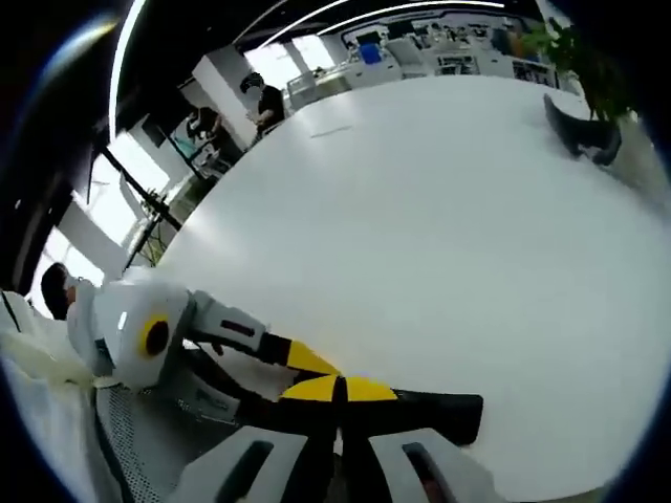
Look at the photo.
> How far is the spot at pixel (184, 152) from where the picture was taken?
130.6 cm
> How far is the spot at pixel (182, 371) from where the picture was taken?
11.7 cm
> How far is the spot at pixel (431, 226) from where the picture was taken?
21.3 cm
